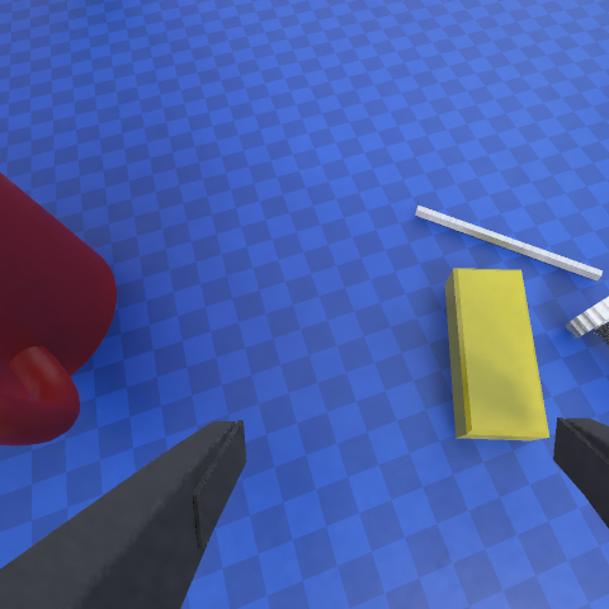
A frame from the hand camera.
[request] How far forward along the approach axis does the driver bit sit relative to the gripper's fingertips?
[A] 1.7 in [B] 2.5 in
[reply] B
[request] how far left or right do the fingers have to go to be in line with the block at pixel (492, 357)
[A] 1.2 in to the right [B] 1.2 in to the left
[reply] A
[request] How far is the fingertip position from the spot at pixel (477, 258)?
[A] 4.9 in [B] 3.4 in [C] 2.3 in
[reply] B
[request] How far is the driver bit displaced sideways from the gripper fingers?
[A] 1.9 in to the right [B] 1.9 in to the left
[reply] A
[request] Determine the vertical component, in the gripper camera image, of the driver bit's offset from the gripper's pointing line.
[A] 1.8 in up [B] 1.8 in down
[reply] A
